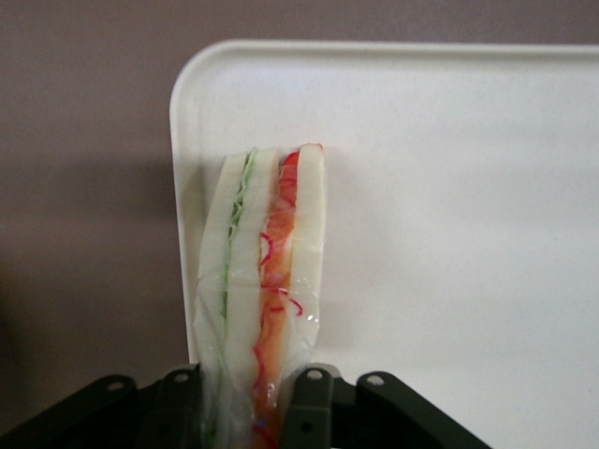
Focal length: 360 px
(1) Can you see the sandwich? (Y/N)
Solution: Y
